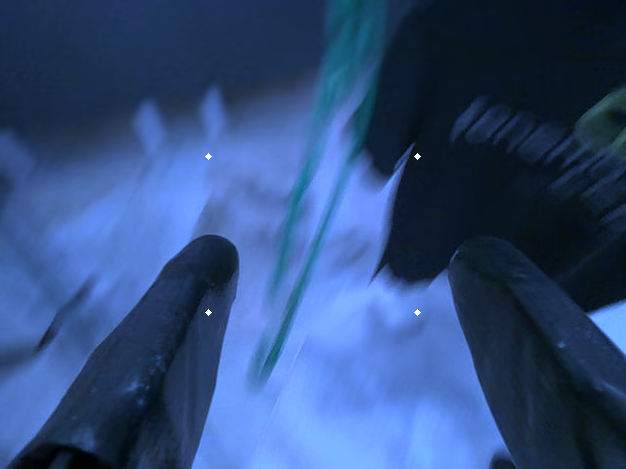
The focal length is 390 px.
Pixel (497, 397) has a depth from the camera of 8.0cm.
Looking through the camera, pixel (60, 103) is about 86.5cm away.
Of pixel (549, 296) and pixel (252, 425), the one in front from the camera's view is pixel (549, 296).
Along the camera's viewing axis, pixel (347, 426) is 81.7cm out.
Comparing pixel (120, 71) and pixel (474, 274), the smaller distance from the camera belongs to pixel (474, 274).
